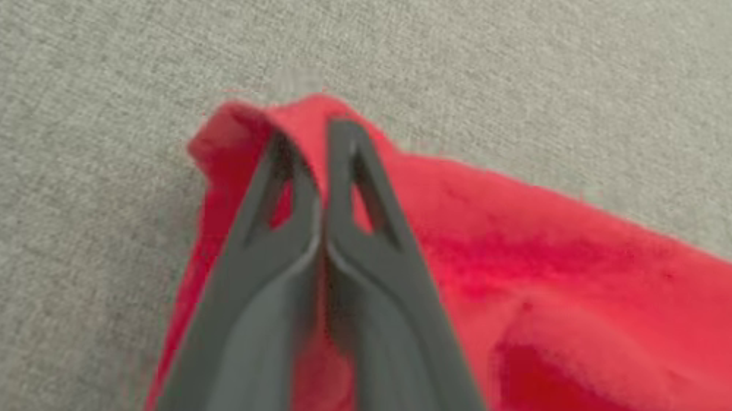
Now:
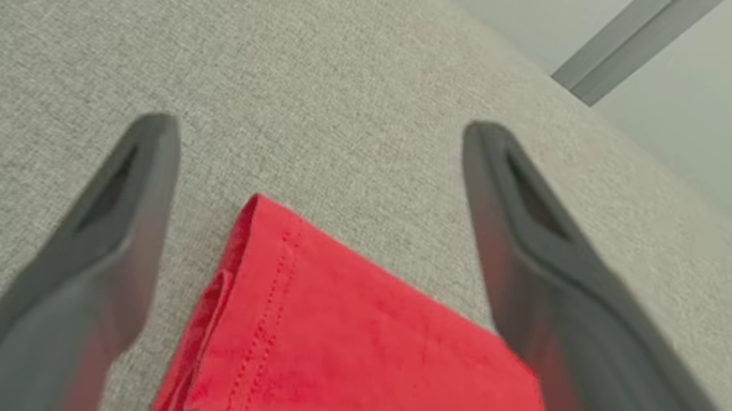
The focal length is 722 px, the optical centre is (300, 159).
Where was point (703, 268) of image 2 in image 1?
out of view
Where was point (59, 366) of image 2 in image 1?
on the gripper
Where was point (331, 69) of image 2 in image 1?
[315, 4]
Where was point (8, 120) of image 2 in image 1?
out of view
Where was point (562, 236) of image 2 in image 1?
on the gripper
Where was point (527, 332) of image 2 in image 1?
on the gripper
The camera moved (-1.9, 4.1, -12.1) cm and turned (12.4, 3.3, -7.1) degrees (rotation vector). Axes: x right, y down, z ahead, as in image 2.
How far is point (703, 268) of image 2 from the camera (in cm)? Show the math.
Same point in image 1: out of view, so can't triangulate
Depth by eye ~ 41.2 cm
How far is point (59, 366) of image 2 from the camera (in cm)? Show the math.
Same point in image 1: it moves with the camera, so can't triangulate
Depth by eye ~ 7.4 cm
